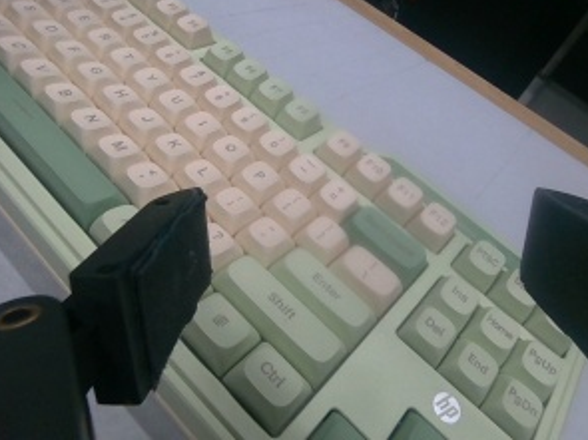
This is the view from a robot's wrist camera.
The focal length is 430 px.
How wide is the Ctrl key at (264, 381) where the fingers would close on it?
2.1 cm
